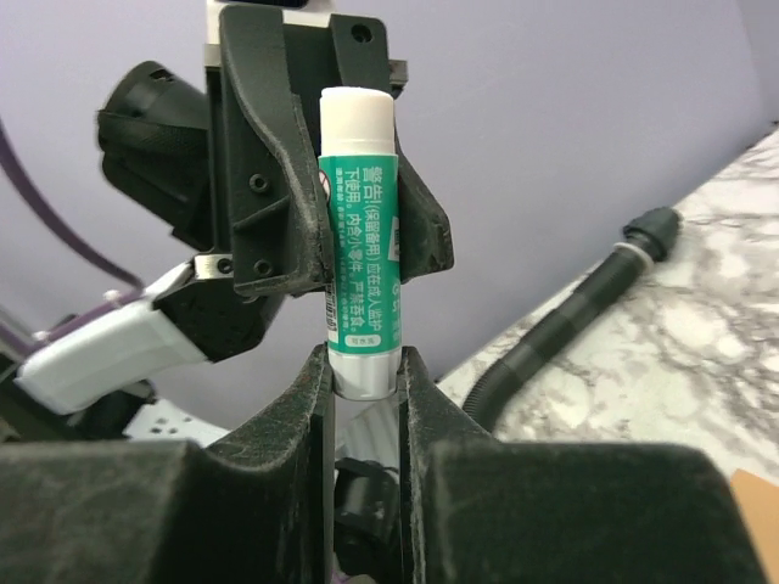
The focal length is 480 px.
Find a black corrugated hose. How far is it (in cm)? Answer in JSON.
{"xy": [650, 234], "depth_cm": 60.4}
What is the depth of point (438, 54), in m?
0.610
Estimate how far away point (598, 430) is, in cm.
50.5
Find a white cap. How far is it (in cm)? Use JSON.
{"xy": [356, 114], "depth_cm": 10.5}
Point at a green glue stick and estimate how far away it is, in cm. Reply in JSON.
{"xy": [358, 161], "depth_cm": 10.6}
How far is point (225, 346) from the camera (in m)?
0.302
